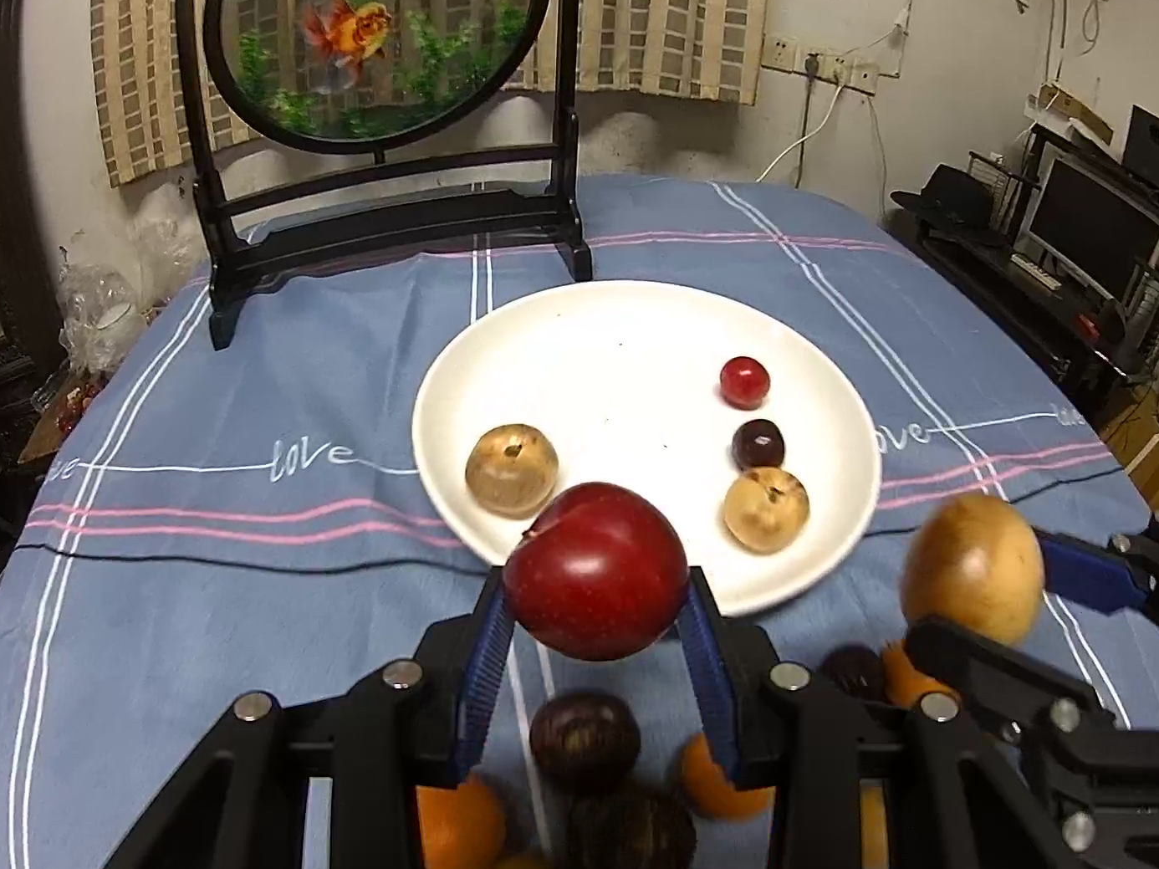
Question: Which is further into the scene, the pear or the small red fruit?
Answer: The small red fruit

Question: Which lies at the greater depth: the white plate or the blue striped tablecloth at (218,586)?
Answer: The white plate

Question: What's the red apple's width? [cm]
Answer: 3.7 cm

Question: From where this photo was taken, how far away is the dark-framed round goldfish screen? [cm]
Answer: 29.7 cm

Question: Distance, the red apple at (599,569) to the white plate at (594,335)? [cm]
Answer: 27.5 cm

